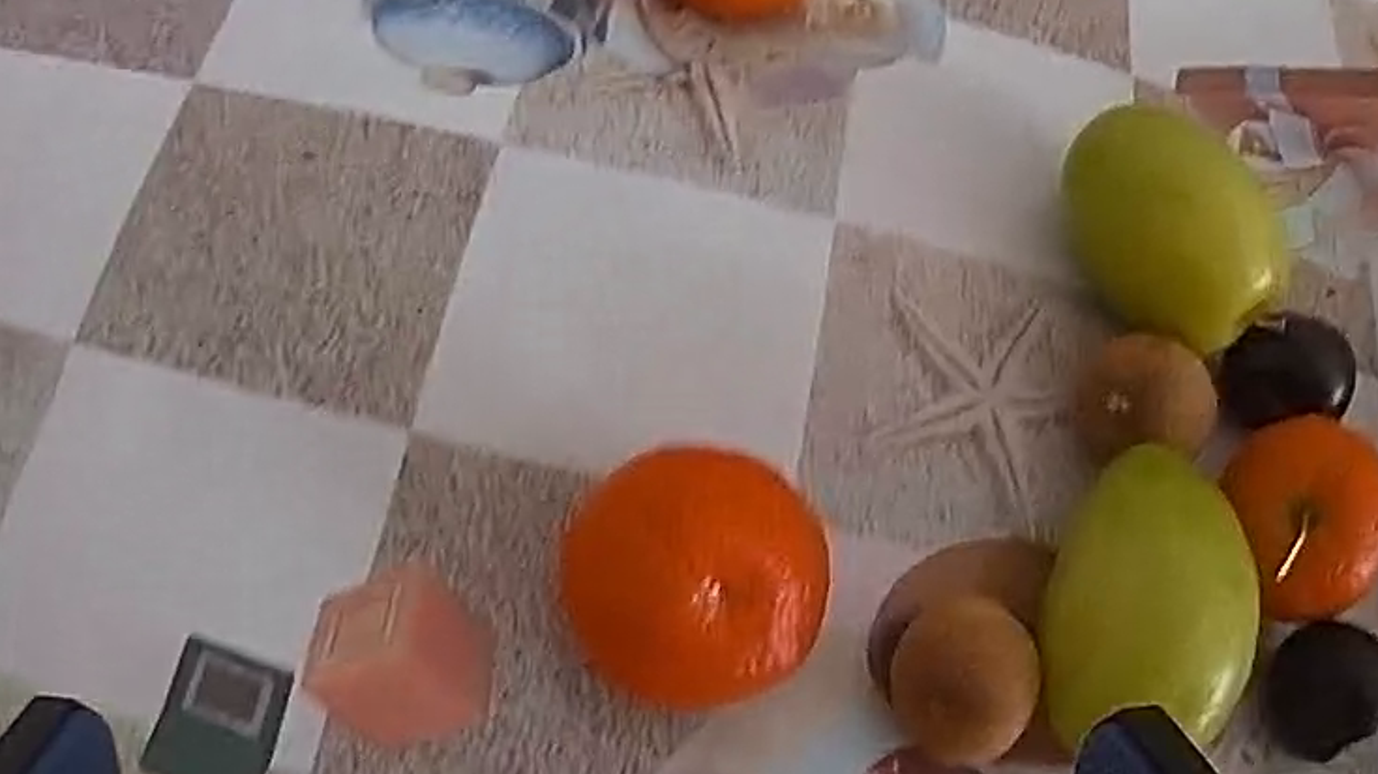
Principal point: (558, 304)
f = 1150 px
Query: Determine the 3D coordinates of the green pear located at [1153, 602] in the camera frame, defined as x right, y down, z forward, and express them in cm.
Result: 8.6, 3.5, 15.8
Query: Compute the position of the brown kiwi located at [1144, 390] relative to the camera in cm. Axis convention: x right, y down, z forward.
Result: 9.8, 0.3, 18.5
